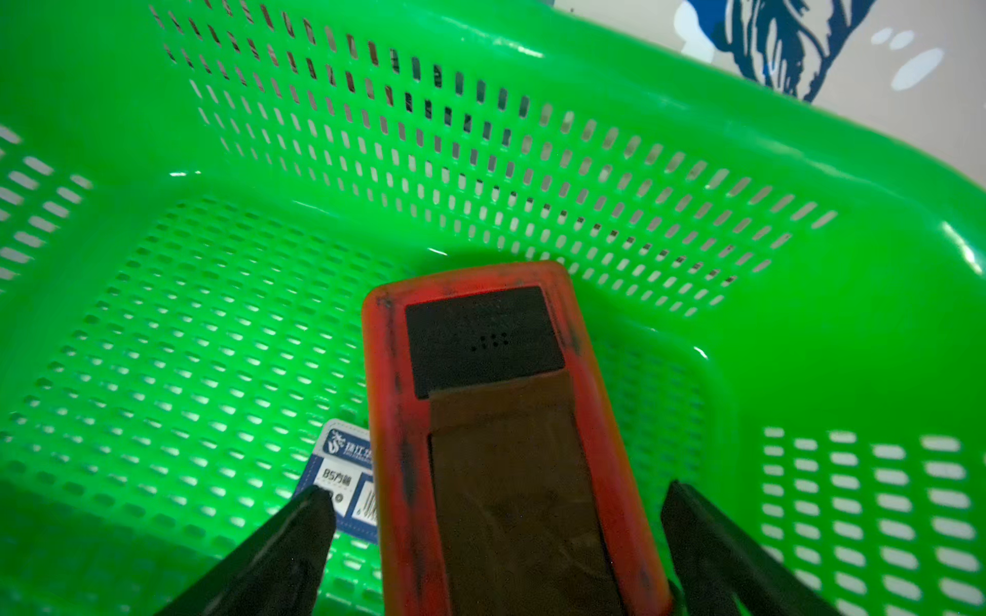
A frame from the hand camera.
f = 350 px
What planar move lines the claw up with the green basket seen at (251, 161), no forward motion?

Left 0.117 m / up 0.072 m.

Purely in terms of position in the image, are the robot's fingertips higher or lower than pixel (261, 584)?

Higher.

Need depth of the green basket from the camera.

0.163 m.

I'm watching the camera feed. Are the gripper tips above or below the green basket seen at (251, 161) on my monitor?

Below.

